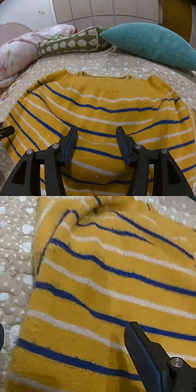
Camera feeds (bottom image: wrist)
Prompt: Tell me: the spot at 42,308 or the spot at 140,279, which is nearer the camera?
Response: the spot at 42,308

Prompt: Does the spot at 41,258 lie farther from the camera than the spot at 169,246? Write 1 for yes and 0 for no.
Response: 0

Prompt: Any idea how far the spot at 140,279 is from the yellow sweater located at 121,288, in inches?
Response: 0.8 inches

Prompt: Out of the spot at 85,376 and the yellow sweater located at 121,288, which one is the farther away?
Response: the yellow sweater located at 121,288

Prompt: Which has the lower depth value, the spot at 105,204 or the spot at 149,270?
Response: the spot at 149,270

